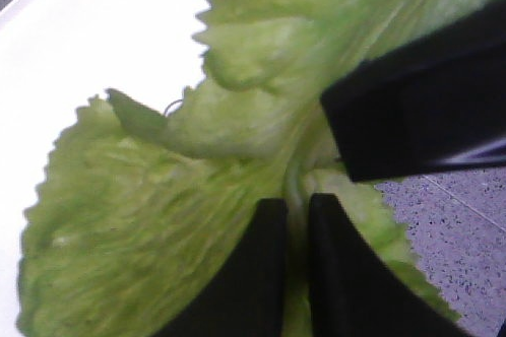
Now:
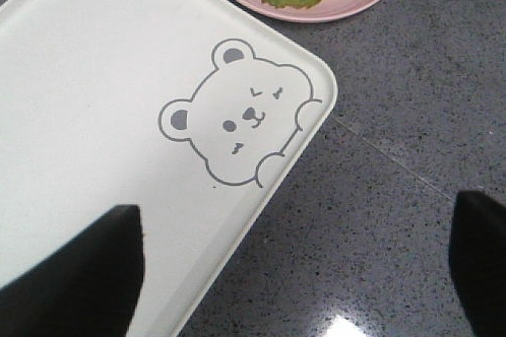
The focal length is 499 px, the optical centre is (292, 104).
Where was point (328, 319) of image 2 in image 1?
hidden
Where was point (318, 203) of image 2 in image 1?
hidden
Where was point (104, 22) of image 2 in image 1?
[106, 23]
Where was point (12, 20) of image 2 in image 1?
[15, 22]
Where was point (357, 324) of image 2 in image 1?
hidden
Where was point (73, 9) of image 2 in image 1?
[75, 10]
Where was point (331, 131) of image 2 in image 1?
hidden
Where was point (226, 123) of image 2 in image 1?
hidden
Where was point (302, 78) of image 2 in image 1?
hidden
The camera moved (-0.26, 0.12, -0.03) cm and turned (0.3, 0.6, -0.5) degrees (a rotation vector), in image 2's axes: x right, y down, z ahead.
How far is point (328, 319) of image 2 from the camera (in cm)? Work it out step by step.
Same point in image 1: hidden, so can't triangulate
Estimated depth ≈ 34.9 cm
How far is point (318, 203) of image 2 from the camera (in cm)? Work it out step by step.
Same point in image 1: hidden, so can't triangulate
Estimated depth ≈ 37.9 cm
